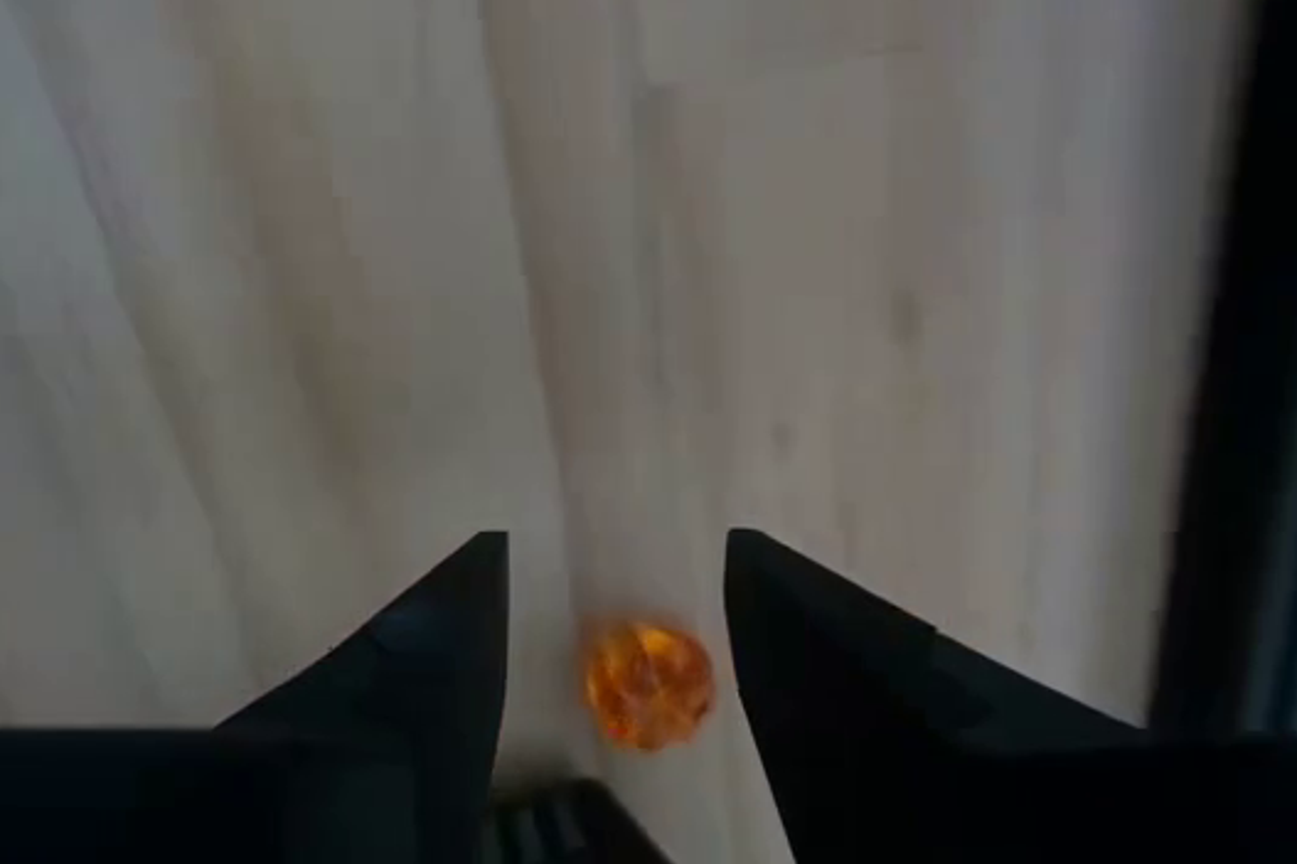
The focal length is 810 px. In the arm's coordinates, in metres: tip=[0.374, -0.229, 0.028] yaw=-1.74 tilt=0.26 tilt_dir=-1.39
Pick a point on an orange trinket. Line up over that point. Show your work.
Orange trinket: pixel (646, 683)
Where the gripper would land: (550, 491)
Error right in the picture: about 0.016 m
Error up in the picture: about -0.037 m
Picture right, in the arm's axes = (cos(yaw), sin(yaw)) = (cos(-1.74), sin(-1.74)) = (-0.168, -0.986)
Picture up, in the arm's axes = (-sin(yaw), cos(yaw)) = (0.986, -0.168)
Move = error right * picture right + error up * picture up = 0.016 * (-0.168, -0.986) + (-0.037) * (0.986, -0.168) = (-0.039, -0.010) m
Goal = tip + move = (0.374, -0.229) + (-0.039, -0.010) = (0.335, -0.239) m
Distance to move = sqrt((-0.039)^2 + (-0.010)^2) = 0.040 m
Lined up before the move (within 0.02 m)? 0.040 >= 0.02, so no
